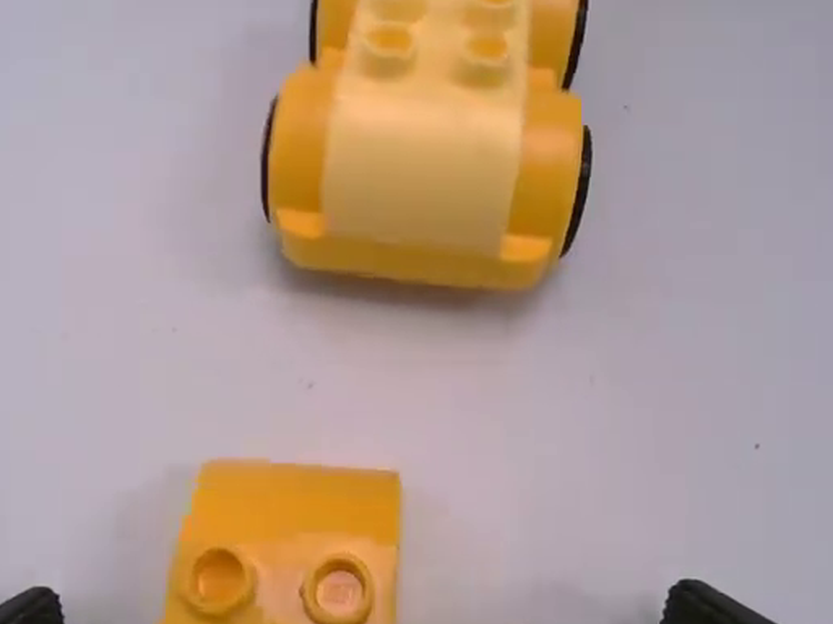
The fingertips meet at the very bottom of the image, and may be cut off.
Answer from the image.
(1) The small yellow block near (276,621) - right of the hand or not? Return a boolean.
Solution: False
